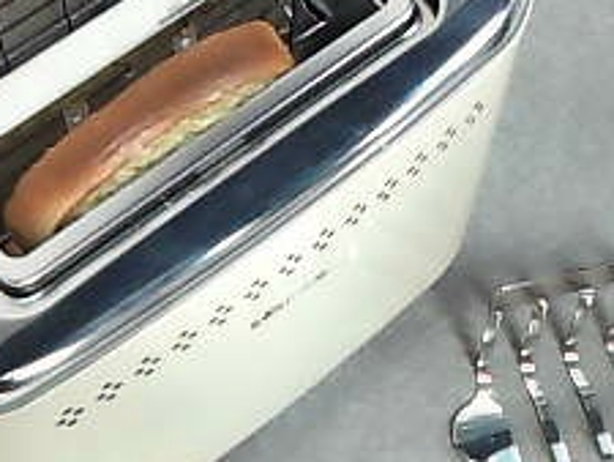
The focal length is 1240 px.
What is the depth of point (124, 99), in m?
0.351
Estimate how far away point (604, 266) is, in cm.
53.0
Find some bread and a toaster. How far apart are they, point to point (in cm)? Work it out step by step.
Bread: pixel (189, 91), depth ≈ 34.8 cm
Toaster: pixel (61, 378), depth ≈ 33.0 cm
Gap in the image plane ≈ 8.6 cm
Depth gap = 34.8 - 33.0 = 1.8 cm
Total distance = √(gap in the image plane² + depth gap²) = √(8.6² + 1.8²) = 8.8 cm
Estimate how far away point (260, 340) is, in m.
0.405
